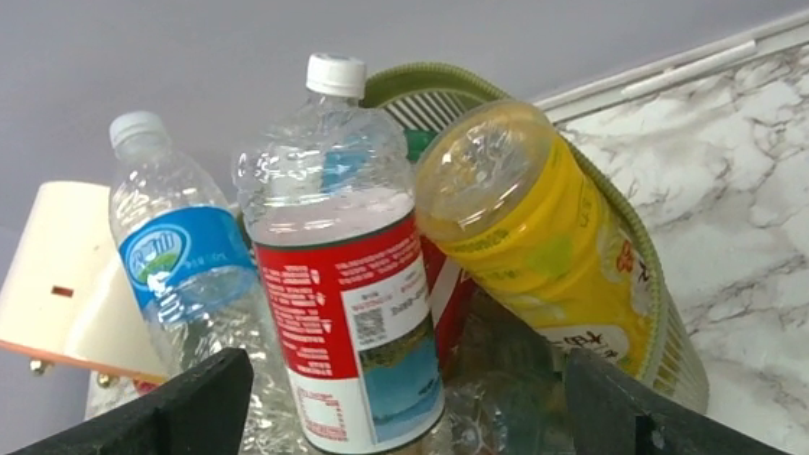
Of the blue label at [187, 243] and the yellow bottle at [515, 214], the camera is closer to the yellow bottle.
The width of the yellow bottle at [515, 214] is 0.060 meters.
The distance of the yellow bottle at [515, 214] from the blue label at [187, 243] is about 0.185 meters.
